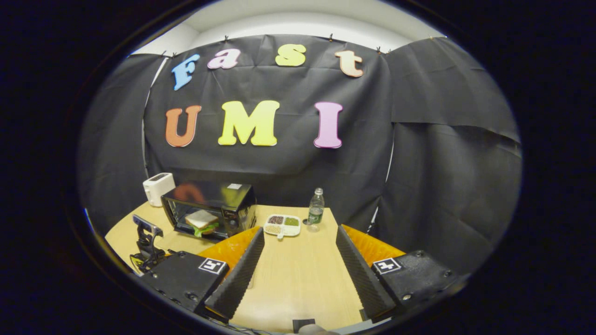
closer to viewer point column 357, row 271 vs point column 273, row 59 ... point column 357, row 271
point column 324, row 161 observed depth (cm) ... 81.4
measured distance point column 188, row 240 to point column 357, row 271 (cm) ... 65.2
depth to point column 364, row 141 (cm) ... 80.4
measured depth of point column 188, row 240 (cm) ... 42.0
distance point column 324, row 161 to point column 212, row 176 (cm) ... 66.0
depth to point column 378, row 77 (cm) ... 70.2
